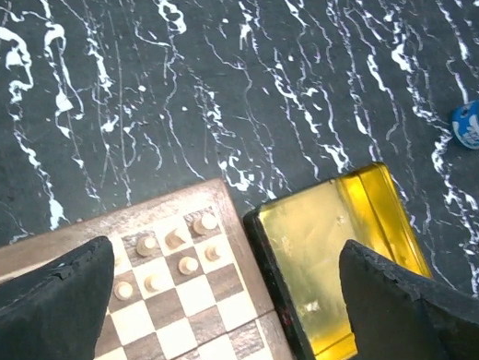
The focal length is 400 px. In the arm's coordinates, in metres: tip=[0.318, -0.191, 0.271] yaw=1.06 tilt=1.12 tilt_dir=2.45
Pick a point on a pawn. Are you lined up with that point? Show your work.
Pawn: pixel (147, 244)
Going straight down, the gripper lands at: (141, 270)
Error right in the image ~ 0.003 m
Error up in the image ~ 0.023 m
Image right, in the arm's axes = (cos(yaw), sin(yaw)) = (cos(1.06), sin(1.06)) = (0.489, 0.872)
Image up, in the arm's axes = (-sin(yaw), cos(yaw)) = (-0.872, 0.489)
Move = error right * image right + error up * image up = 0.003 * (0.489, 0.872) + 0.023 * (-0.872, 0.489) = (-0.019, 0.014) m
Target = tip + move = (0.318, -0.191) + (-0.019, 0.014) = (0.299, -0.177) m
Distance to move = sqrt((-0.019)**2 + 0.014**2) = 0.024 m
Lined up (within 0.02 m)? 0.024 >= 0.02, so no
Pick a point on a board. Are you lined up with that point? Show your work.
Board: pixel (193, 359)
Going straight down, the gripper lands at: (141, 270)
Error right in the image ~ 0.050 m
Error up in the image ~ -0.080 m
Image right, in the arm's axes = (cos(yaw), sin(yaw)) = (cos(1.06), sin(1.06)) = (0.489, 0.872)
Image up, in the arm's axes = (-sin(yaw), cos(yaw)) = (-0.872, 0.489)
Move = error right * image right + error up * image up = 0.050 * (0.489, 0.872) + (-0.080) * (-0.872, 0.489) = (0.094, 0.004) m
Target = tip + move = (0.318, -0.191) + (0.094, 0.004) = (0.412, -0.187) m
Distance to move = sqrt(0.094**2 + 0.004**2) = 0.094 m
Lined up (within 0.02 m)? 0.094 >= 0.02, so no
